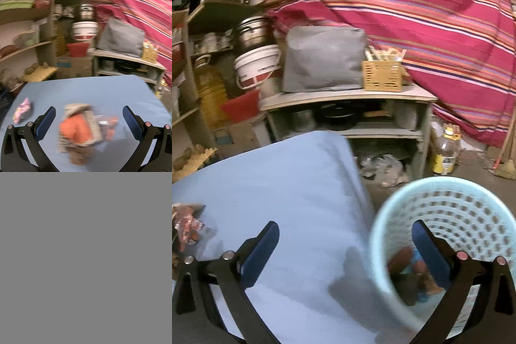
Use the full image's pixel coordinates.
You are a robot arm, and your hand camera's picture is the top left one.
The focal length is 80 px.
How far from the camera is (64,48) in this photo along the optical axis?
0.835 m

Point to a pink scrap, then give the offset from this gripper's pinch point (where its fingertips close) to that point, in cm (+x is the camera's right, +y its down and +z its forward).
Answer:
[22, 112], offset (-22.3, 5.9, 7.3)

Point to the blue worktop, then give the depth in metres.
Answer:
[102, 92], 0.339 metres

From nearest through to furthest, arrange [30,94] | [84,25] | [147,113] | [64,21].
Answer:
[147,113] < [30,94] < [84,25] < [64,21]

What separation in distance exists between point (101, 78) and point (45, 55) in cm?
60.2

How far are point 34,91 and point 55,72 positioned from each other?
16.30 inches

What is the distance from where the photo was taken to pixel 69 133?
0.151 m

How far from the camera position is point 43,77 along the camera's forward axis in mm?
582

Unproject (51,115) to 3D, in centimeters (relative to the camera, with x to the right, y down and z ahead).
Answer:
(-4.5, 3.7, 9.4)

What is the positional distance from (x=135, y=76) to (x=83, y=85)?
0.335 metres

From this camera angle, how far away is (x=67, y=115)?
0.630 ft

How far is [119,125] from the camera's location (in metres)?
0.212

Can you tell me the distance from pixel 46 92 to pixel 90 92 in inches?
7.95

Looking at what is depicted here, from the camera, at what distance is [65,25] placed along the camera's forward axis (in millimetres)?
806

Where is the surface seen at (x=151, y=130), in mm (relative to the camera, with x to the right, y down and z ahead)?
(61, 43, 48)

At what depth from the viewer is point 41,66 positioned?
76.5cm

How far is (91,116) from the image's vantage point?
0.582 feet

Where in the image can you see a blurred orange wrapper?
(78, 127)

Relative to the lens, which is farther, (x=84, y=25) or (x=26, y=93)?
(x=84, y=25)

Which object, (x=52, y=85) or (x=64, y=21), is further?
(x=64, y=21)
